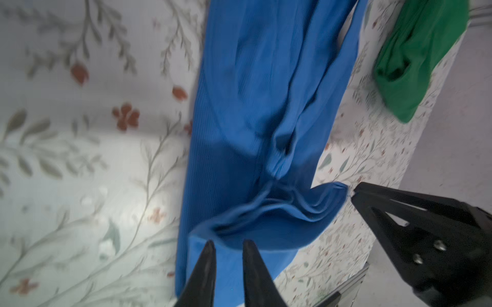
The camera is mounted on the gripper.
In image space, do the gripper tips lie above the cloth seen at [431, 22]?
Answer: no
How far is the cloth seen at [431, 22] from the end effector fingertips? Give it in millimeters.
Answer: 358 millimeters
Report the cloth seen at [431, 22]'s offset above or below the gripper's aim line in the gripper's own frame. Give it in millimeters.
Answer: 128 millimeters up
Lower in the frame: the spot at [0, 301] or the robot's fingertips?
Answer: the spot at [0, 301]
